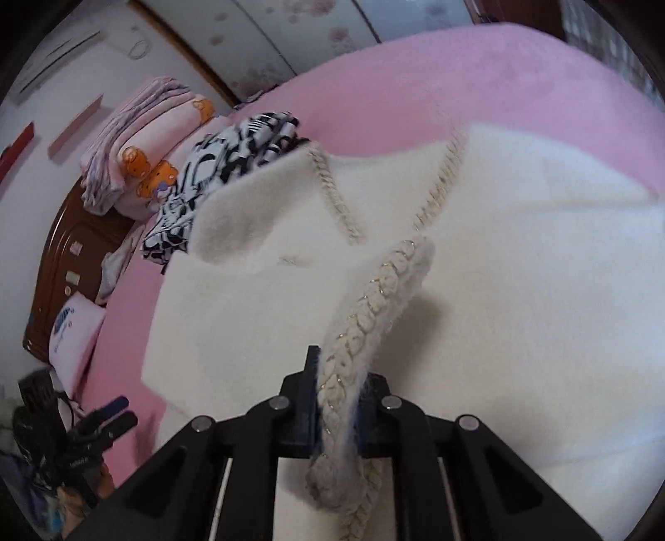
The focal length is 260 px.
[request] So which is further, point column 472, row 253 or point column 362, row 340?
[reply] point column 472, row 253
[request] what is distance of point column 203, row 430 to the camera
Give it in meters. A rough figure will do. Just the number.
[reply] 0.06
[request] Let me know whether point column 198, row 140 is farther from the camera than 2 m. Reply YES or NO.
[reply] NO.
[request] Is point column 280, row 177 in excess of 0.19 m from the lens? Reply YES or NO.
[reply] YES.
